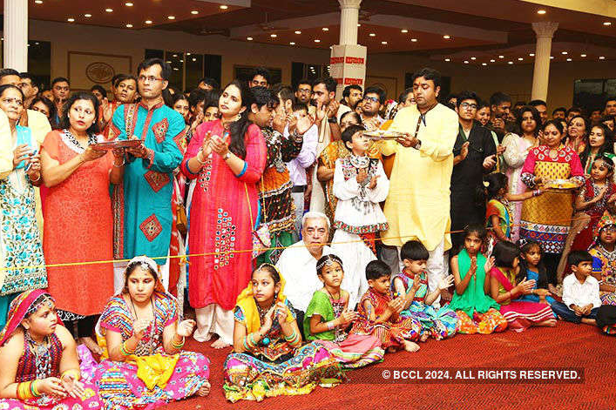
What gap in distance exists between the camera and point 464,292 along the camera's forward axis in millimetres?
4441

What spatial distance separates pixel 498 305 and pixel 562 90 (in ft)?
56.9

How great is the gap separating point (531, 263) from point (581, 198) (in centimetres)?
75

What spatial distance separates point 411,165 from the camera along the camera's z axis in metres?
4.34

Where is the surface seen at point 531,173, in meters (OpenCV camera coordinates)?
(1.79, -0.25, 5.21)

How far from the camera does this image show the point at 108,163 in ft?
11.5

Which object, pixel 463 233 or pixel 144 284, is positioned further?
pixel 463 233

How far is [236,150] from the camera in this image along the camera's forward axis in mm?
3733

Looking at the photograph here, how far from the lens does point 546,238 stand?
17.2ft

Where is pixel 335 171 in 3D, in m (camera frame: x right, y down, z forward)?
(0.18, -0.23, 4.28)

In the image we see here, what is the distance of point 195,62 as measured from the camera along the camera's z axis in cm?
1648

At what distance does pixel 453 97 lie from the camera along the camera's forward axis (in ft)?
19.1

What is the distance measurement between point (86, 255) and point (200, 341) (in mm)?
920

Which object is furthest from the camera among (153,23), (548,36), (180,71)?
(180,71)

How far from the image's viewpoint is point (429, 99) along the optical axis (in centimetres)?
428

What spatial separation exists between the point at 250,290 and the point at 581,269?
2.55 meters

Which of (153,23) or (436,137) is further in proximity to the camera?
(153,23)

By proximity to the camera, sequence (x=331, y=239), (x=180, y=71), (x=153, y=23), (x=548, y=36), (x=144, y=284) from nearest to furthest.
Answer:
(x=144, y=284)
(x=331, y=239)
(x=548, y=36)
(x=153, y=23)
(x=180, y=71)

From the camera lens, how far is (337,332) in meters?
3.68

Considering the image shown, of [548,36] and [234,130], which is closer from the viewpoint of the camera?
[234,130]

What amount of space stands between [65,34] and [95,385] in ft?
43.5

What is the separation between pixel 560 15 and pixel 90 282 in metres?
9.76

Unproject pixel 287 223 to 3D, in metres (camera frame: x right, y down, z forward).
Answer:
(-0.14, 0.12, 4.16)
